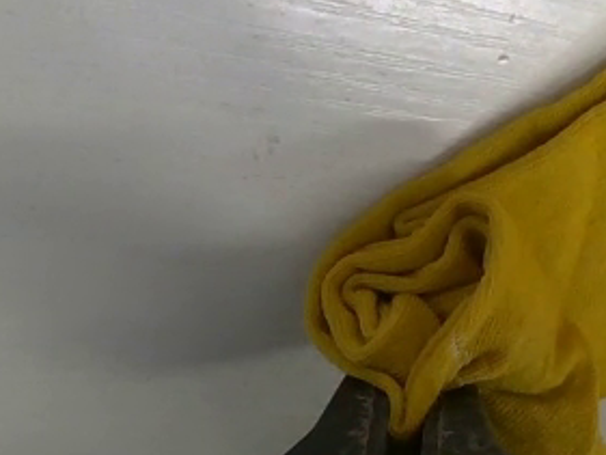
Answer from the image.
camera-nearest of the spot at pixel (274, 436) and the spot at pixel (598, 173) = spot at pixel (598, 173)
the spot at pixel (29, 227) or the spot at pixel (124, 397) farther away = spot at pixel (124, 397)
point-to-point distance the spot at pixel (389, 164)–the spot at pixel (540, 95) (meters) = 0.03
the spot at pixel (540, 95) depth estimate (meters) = 0.14
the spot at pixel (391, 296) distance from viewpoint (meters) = 0.13
